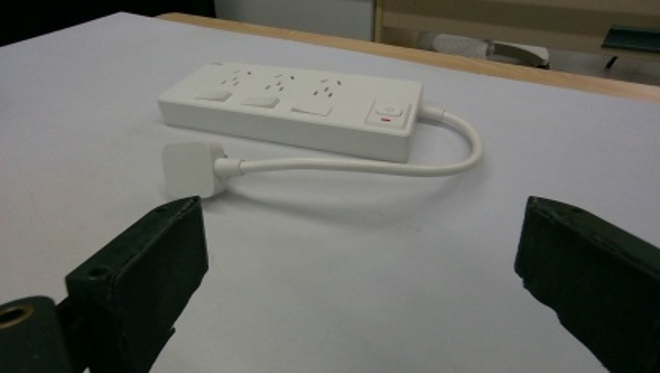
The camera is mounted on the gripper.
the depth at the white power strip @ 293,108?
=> Roughly 25.4 centimetres.
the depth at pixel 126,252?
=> Roughly 6.5 centimetres.
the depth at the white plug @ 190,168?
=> Roughly 20.7 centimetres.
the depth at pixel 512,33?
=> Roughly 124.8 centimetres.
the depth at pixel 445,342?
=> Roughly 14.6 centimetres.
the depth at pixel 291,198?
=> Roughly 21.8 centimetres.
